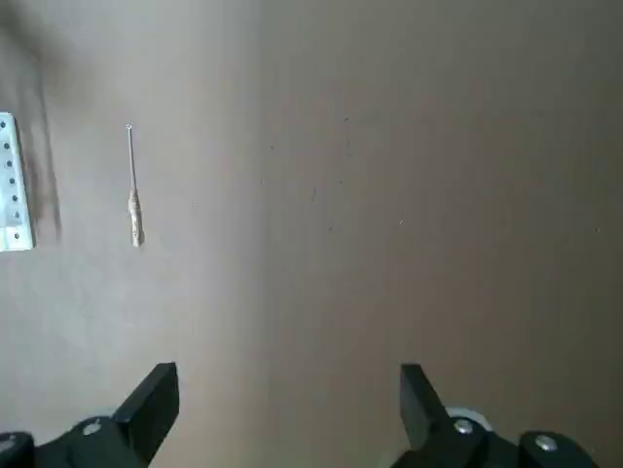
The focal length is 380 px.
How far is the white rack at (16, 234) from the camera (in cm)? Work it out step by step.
Actual span ≈ 18.7 cm
Opposite edges: (16, 132), (16, 250)
Apparent span = 250 - 132 = 118 px
Distance = focal length * actual span / apparent span = 380 * 18.7 / 118 = 60.2 cm
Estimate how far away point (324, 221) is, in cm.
60.4
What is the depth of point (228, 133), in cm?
59.0
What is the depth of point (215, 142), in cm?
59.2
